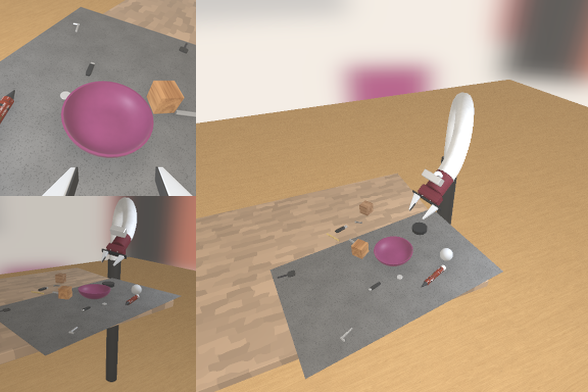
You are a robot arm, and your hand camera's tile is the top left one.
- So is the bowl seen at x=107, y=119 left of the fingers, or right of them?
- Left, I think.
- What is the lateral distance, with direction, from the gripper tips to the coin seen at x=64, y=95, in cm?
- 8.9 cm left, approximately.
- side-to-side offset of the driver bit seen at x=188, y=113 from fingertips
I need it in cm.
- About 13.0 cm right, I think.
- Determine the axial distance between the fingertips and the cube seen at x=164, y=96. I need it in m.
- About 0.177 m.
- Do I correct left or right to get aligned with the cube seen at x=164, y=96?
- Right!
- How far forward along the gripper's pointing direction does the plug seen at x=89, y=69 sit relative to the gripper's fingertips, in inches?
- Approx. 10.1 in.
